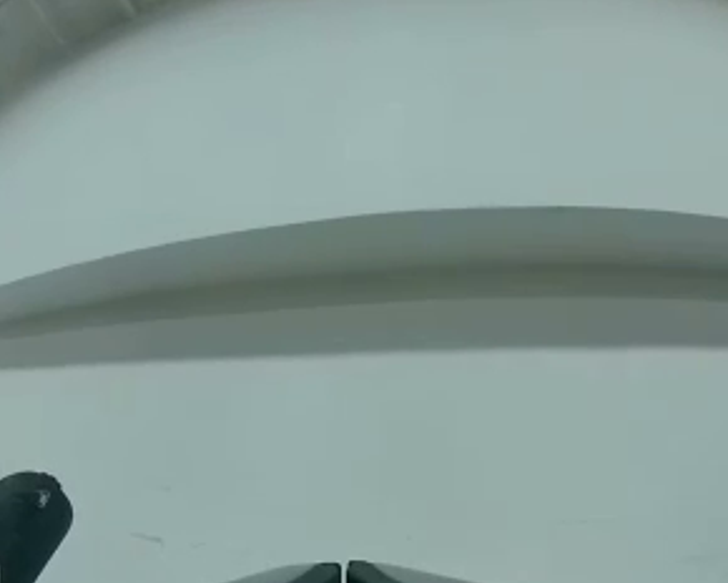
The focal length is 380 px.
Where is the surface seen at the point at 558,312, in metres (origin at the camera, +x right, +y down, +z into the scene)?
(0.338, 0.027, 0.625)

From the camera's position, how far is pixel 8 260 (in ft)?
2.406

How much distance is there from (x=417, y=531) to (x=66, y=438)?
748mm

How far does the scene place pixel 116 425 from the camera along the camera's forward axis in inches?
25.02

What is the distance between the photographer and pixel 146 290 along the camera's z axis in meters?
0.755

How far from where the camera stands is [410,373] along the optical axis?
60.7cm

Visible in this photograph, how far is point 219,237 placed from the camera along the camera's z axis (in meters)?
0.612

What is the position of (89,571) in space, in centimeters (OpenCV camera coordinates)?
(-52.9, 50.6, 48.6)

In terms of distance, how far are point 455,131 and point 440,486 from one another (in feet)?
1.907

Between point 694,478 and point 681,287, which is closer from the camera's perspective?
point 694,478

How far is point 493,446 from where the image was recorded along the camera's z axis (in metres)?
0.527

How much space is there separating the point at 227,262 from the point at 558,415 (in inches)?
24.52

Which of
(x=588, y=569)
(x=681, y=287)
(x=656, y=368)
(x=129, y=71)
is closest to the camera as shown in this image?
(x=588, y=569)

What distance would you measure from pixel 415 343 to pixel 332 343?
0.144 meters

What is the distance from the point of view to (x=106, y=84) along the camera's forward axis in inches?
44.62

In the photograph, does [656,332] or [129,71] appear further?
[129,71]

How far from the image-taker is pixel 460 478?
50.9 centimetres

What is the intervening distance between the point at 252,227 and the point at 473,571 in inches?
24.51

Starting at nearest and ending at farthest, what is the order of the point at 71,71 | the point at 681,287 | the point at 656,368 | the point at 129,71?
the point at 656,368, the point at 681,287, the point at 129,71, the point at 71,71

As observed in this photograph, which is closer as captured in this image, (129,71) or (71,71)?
(129,71)

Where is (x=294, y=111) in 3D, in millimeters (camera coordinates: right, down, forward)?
(-135, -367, 753)

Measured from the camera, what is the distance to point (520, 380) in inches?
22.58

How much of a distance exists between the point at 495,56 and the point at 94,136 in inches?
40.84
